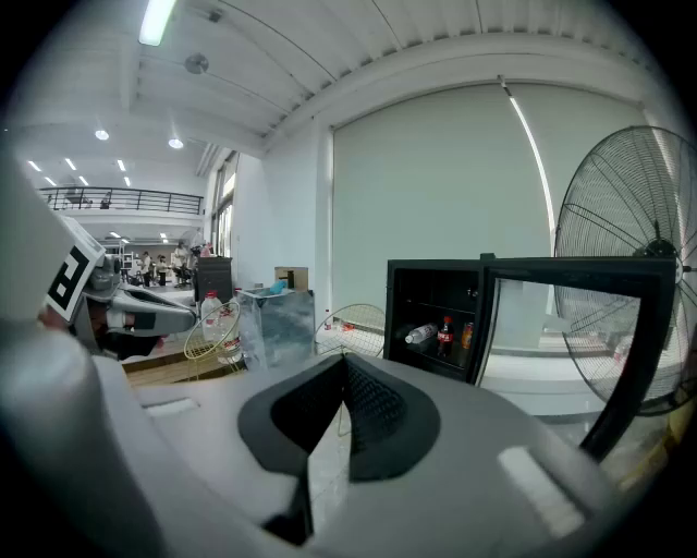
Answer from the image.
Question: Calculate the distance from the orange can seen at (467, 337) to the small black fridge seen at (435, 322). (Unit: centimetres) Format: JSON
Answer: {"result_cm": 20}

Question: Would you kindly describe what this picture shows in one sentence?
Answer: A wide-angle view from a robot's gripper shows a bright white indoor space with a small black fridge holding drinks, a large fan, wire baskets and part of a robot on the left.

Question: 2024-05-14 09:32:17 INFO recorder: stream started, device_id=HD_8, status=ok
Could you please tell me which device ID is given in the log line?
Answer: The device ID in the log line is HD_8.

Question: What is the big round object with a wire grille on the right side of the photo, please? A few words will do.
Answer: A large industrial fan

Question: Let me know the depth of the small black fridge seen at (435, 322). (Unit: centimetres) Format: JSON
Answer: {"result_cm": 81}

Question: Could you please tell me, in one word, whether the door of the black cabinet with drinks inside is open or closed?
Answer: Open

